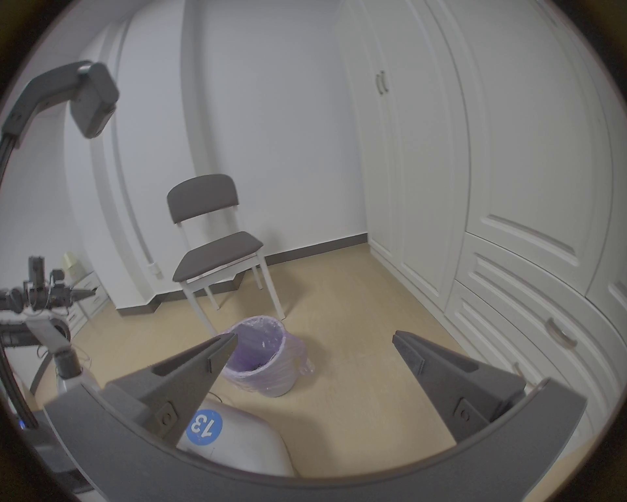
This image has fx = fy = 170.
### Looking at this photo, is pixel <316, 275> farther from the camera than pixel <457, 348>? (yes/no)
yes

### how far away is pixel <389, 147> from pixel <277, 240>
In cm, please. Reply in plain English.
As the crow flies, pixel <277, 240> to pixel <389, 147> is 105 cm.

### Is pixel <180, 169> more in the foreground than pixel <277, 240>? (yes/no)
yes

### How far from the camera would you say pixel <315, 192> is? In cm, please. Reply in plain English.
Pixel <315, 192> is at a depth of 129 cm.

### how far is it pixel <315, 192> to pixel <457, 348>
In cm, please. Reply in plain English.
The distance of pixel <315, 192> from pixel <457, 348> is about 129 cm.

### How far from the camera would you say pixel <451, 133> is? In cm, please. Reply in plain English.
The estimated depth of pixel <451, 133> from the camera is 35 cm.

